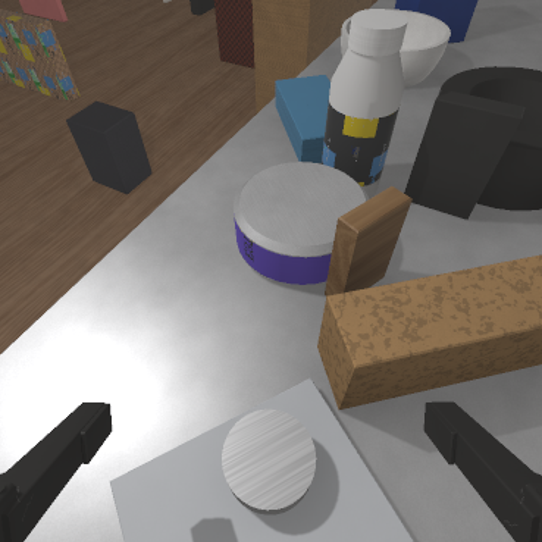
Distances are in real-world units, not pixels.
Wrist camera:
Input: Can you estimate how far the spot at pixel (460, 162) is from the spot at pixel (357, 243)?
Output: Roughly 11 centimeters
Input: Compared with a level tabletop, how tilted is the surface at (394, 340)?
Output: Roughly 0 degrees
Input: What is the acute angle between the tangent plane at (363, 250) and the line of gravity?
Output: Roughly 0 degrees
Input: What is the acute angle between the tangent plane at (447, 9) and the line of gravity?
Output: Roughly 0 degrees
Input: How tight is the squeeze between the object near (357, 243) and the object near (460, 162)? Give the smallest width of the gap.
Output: Roughly 7 centimeters
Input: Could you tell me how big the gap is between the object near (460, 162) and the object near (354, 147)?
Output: Roughly 2 centimeters
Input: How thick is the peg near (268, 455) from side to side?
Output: Roughly 4 centimeters
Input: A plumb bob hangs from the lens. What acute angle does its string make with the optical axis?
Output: Roughly 39 degrees
